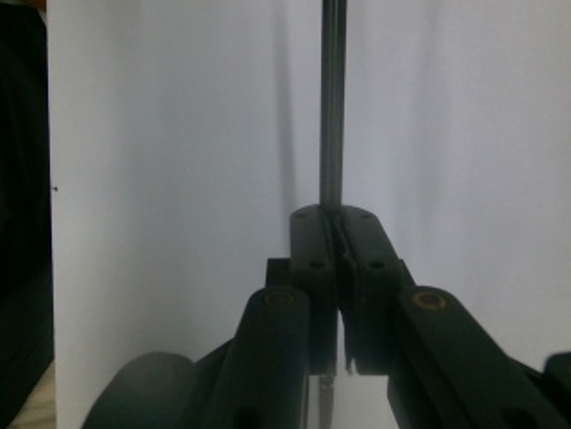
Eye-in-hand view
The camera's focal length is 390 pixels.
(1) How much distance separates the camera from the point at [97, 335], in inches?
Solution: I'd say 6.8 in.
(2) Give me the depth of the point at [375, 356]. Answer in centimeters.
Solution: 7.4 cm.
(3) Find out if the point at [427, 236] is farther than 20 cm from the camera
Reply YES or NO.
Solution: NO
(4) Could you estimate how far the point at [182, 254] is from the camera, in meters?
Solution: Estimated at 0.166 m.
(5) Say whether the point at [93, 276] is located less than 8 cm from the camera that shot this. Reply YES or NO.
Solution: NO
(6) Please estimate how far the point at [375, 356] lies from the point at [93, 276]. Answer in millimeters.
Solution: Around 139 mm, point to point.
